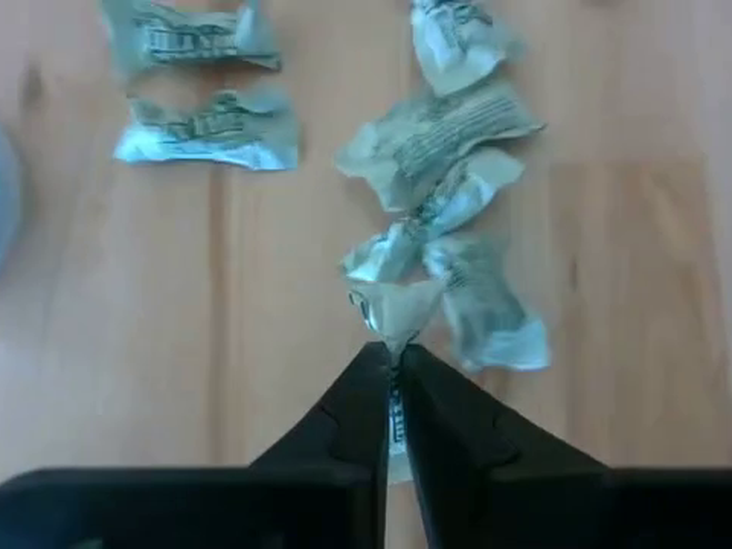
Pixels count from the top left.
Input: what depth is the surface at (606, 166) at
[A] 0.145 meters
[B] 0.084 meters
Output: A
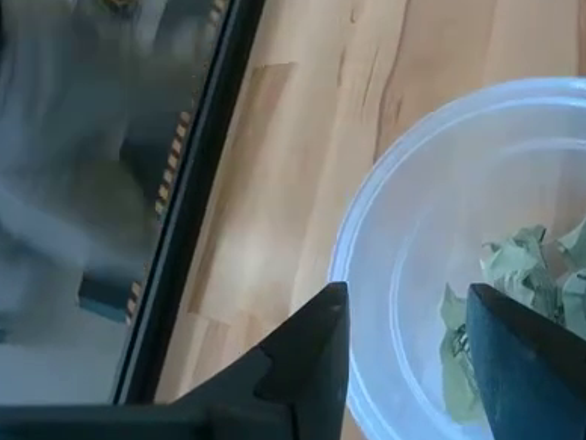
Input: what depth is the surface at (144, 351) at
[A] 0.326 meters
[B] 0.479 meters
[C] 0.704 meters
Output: A
